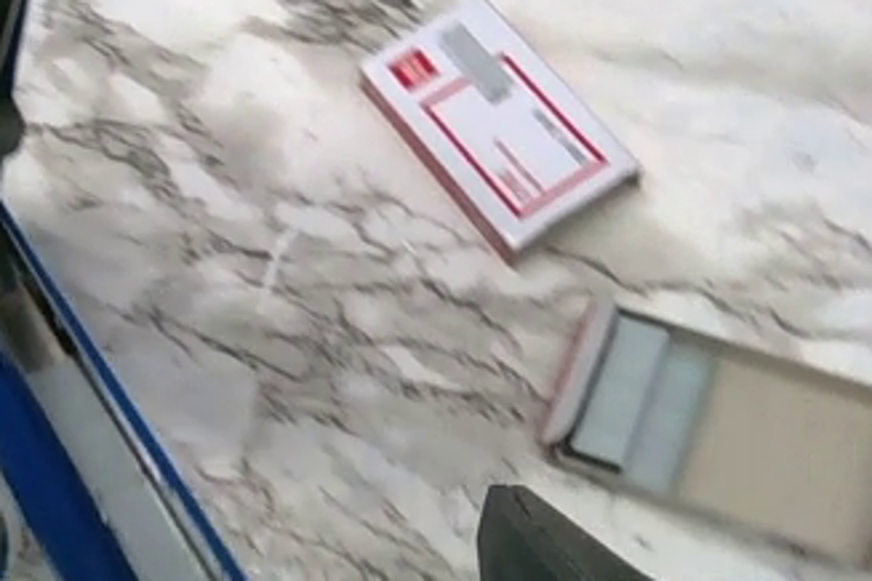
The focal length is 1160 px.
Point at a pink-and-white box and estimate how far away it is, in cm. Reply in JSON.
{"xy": [516, 145], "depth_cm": 29.0}
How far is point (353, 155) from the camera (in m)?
0.309
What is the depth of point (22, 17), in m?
0.196
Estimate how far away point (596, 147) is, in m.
0.286
